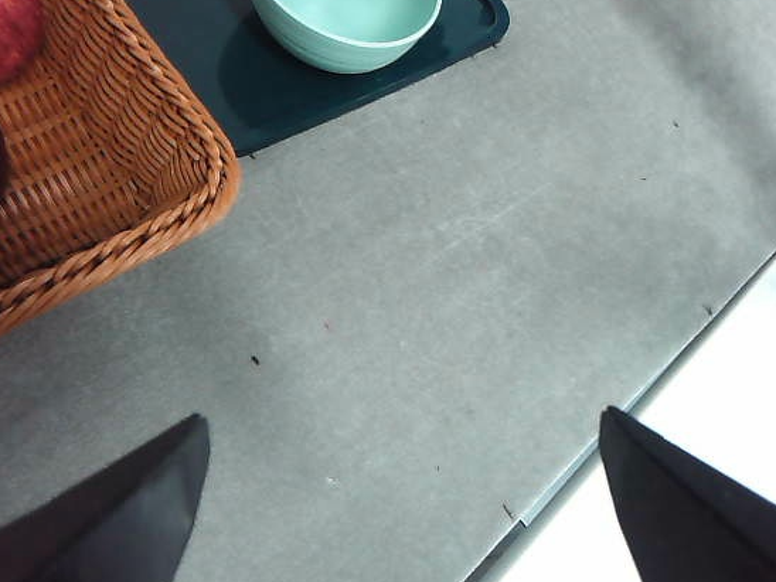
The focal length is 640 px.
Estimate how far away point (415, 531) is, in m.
0.332
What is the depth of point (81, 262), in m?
0.258
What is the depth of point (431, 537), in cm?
33.3
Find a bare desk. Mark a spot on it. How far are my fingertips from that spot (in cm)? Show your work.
Where the fingertips would meet: pixel (412, 428), depth ≈ 12.3 cm
Bare desk: pixel (482, 289), depth ≈ 40.1 cm
Forward = object depth - fingertip depth = 40.1 - 12.3 = 27.8 cm
Right of the fingertips ≈ 4.6 cm
Down from the fingertips ≈ -2.0 cm
Distance = sqrt(forward^2 + right^2 + down^2) = sqrt(27.8^2 + 4.6^2 + (-2.0)^2) = 28.2 cm
